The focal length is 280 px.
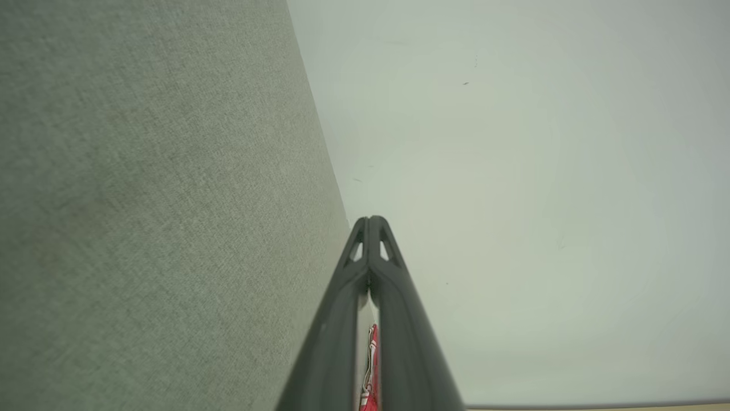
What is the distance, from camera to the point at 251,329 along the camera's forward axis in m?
0.218

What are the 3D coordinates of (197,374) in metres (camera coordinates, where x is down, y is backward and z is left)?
(0.099, -0.166, 0.105)

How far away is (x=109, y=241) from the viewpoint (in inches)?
4.88

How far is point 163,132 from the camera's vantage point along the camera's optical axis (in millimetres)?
154

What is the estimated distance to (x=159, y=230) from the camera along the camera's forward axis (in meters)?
0.148

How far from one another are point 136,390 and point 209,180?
0.126 m

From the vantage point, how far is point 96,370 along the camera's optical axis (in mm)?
115

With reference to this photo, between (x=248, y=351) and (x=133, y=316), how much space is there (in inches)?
3.95

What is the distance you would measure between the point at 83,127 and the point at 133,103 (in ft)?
0.100

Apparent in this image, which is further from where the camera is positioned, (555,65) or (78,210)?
(555,65)

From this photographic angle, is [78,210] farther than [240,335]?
No

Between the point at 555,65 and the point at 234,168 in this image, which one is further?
the point at 555,65

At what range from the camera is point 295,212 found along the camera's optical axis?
32.1 centimetres

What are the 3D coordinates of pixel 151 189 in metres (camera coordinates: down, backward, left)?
(-0.015, -0.145, 0.116)

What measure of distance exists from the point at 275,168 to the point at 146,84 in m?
0.141

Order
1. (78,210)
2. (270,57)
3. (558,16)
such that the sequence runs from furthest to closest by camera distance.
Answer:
(558,16) > (270,57) > (78,210)

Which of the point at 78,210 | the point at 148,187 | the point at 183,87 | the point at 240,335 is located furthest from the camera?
the point at 240,335

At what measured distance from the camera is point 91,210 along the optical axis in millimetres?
117

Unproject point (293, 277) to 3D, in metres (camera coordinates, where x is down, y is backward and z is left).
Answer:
(0.065, -0.296, 0.078)

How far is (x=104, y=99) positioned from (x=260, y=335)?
0.190 m

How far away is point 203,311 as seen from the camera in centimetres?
17.4

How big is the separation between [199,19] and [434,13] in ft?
1.221

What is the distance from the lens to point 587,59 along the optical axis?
421mm
